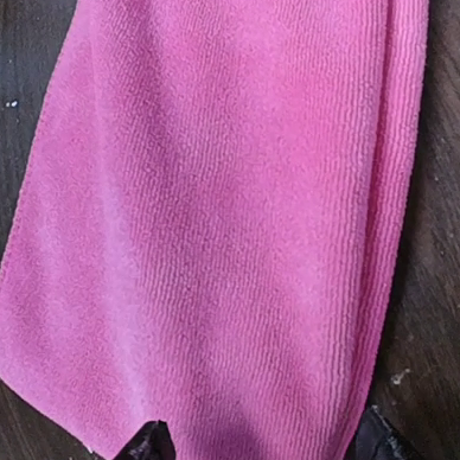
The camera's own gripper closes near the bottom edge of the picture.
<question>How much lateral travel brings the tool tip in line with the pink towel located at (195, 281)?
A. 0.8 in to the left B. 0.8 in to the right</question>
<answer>A. 0.8 in to the left</answer>
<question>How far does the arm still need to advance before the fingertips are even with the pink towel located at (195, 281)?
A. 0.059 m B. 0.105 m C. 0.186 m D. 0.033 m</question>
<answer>D. 0.033 m</answer>
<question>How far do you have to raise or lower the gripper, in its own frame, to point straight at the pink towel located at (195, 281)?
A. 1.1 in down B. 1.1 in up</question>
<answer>B. 1.1 in up</answer>
